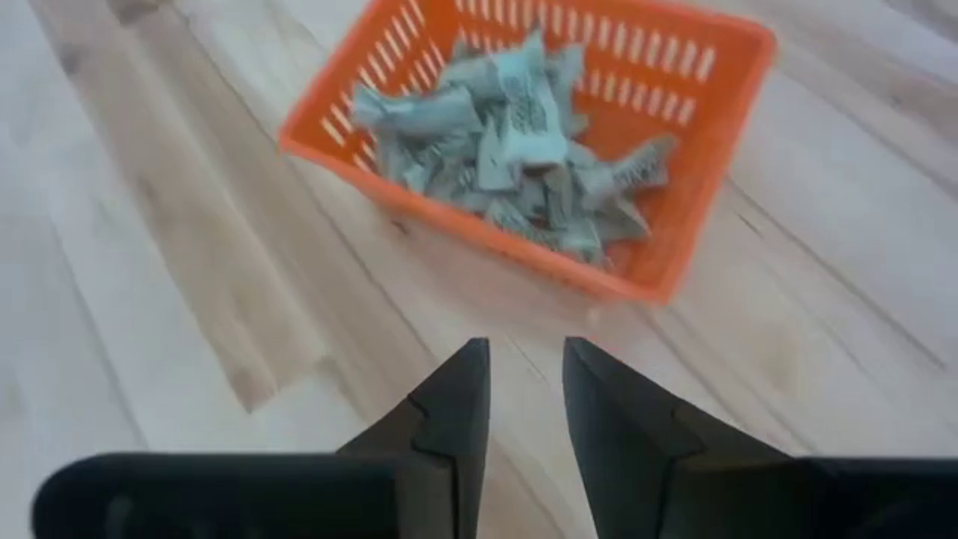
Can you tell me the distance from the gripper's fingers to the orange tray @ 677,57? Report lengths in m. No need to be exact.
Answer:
0.15 metres
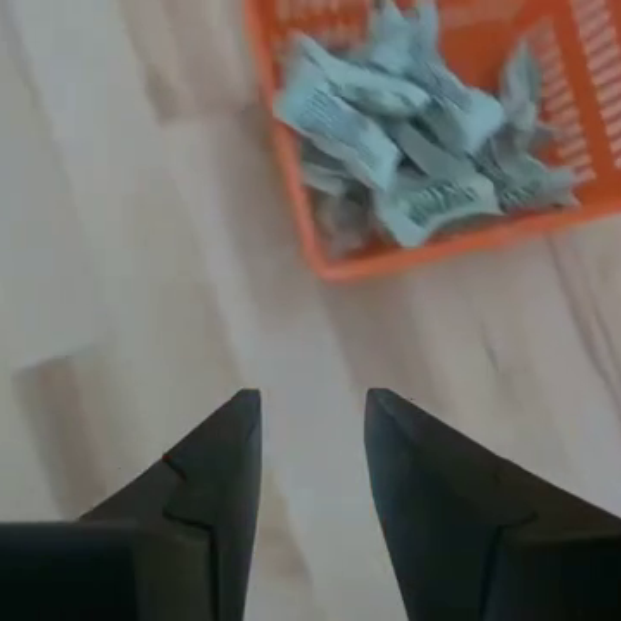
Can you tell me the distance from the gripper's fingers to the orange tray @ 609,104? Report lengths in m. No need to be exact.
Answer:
0.21 metres
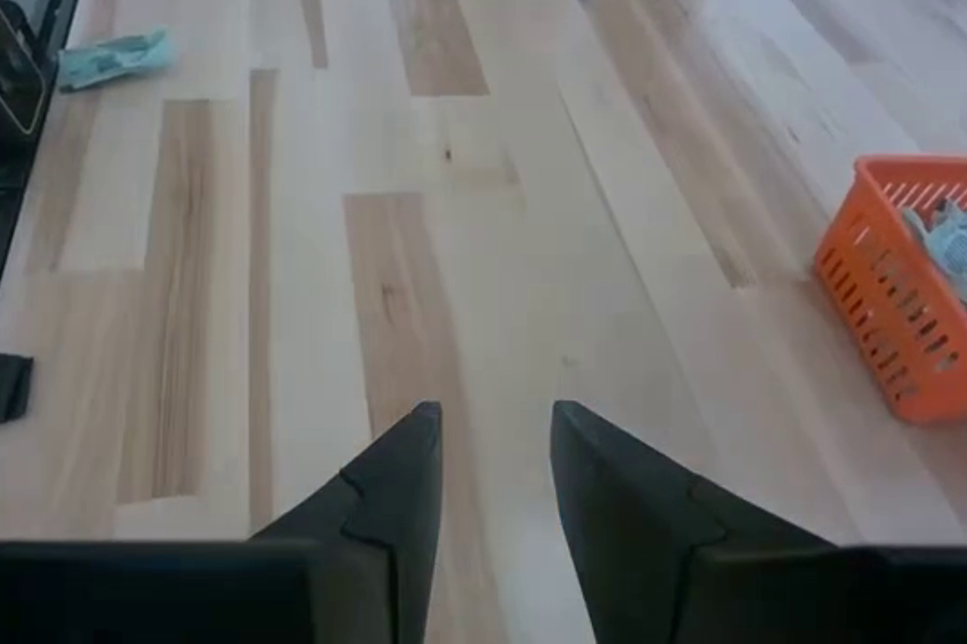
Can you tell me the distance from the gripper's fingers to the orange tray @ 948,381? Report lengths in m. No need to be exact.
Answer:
0.21 metres
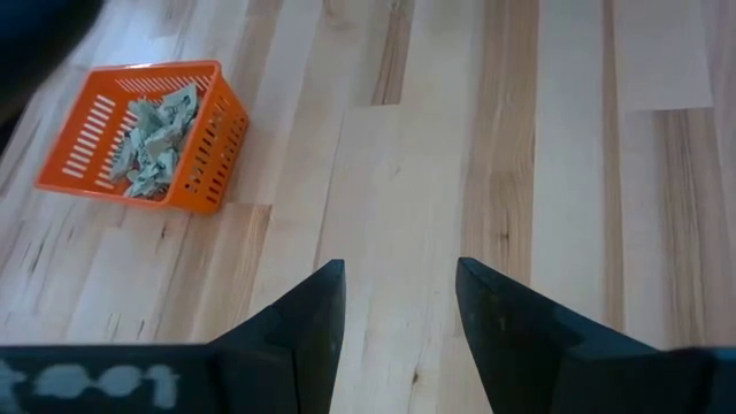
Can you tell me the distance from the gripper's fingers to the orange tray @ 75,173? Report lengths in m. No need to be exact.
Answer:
0.33 metres
